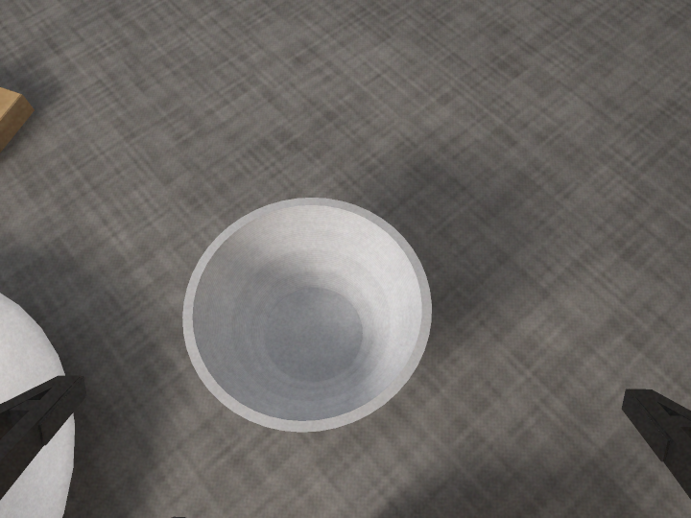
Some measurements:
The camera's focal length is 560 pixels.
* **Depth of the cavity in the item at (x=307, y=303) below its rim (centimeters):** 3.2 cm
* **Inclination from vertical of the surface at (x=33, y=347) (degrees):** 64°
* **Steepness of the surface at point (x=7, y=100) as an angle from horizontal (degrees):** 1°
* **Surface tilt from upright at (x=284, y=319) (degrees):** 90°
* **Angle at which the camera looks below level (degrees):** 64°
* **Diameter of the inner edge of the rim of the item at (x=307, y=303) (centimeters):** 7.7 cm
